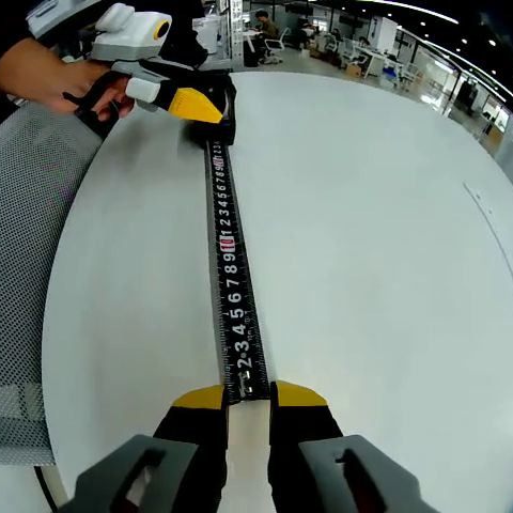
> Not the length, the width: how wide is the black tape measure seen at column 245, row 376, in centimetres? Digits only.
2.2
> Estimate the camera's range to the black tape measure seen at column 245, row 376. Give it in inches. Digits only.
4.3
